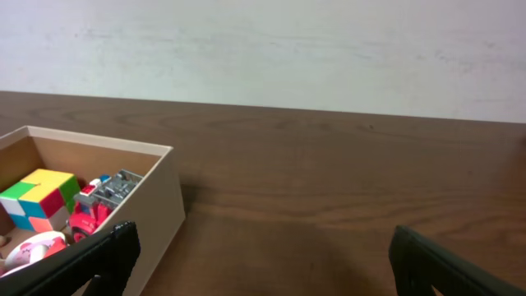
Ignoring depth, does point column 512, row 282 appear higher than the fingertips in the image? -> No.
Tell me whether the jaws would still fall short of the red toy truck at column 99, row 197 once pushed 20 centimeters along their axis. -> No.
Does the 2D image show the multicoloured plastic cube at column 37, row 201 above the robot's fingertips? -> Yes.
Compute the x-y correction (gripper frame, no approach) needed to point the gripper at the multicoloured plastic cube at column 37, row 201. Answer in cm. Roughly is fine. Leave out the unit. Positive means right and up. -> -23, -9
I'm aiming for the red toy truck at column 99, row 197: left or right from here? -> left
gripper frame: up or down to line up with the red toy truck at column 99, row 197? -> down
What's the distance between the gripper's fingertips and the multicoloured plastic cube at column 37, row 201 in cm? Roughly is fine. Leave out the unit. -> 29
